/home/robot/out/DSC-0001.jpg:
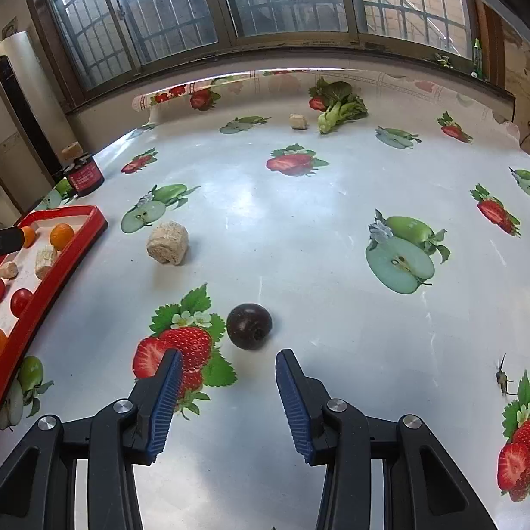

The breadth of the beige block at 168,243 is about 0.033m.
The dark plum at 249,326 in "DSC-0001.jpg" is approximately 0.027m in width.
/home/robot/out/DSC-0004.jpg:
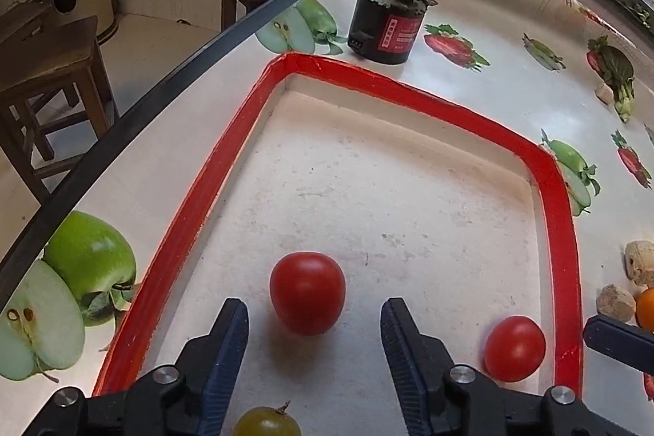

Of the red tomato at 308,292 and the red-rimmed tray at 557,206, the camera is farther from the red-rimmed tray.
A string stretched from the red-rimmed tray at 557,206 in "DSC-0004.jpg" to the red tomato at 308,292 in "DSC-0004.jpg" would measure 0.178m.
